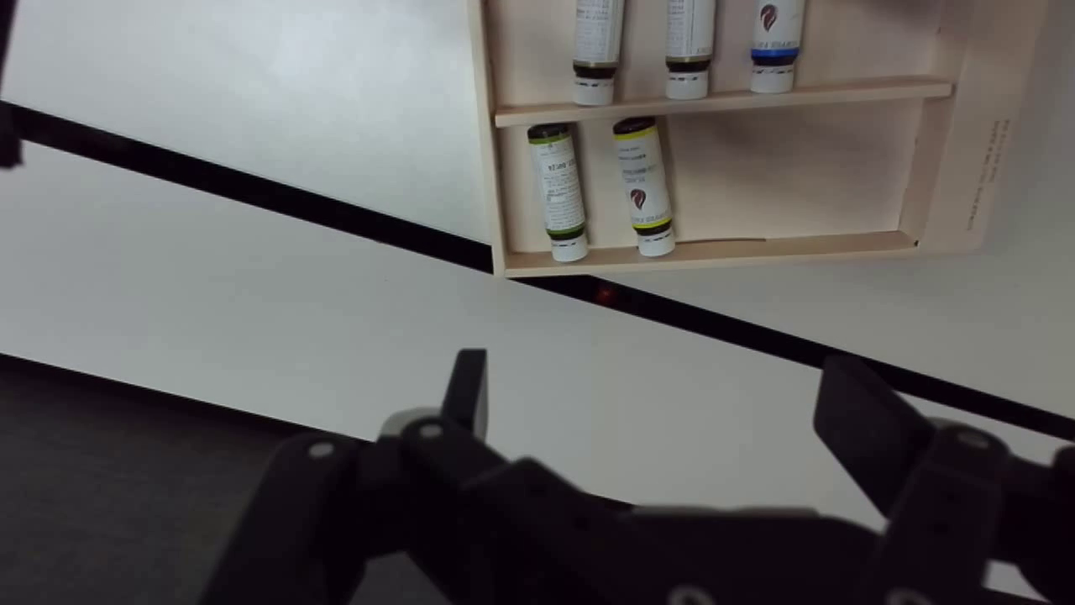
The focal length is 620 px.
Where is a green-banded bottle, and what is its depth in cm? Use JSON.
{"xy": [558, 186], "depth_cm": 34.3}
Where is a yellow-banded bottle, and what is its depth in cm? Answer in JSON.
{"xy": [642, 181], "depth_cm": 34.4}
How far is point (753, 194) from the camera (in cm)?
37.2
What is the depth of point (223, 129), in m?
0.35
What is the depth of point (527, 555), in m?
0.09
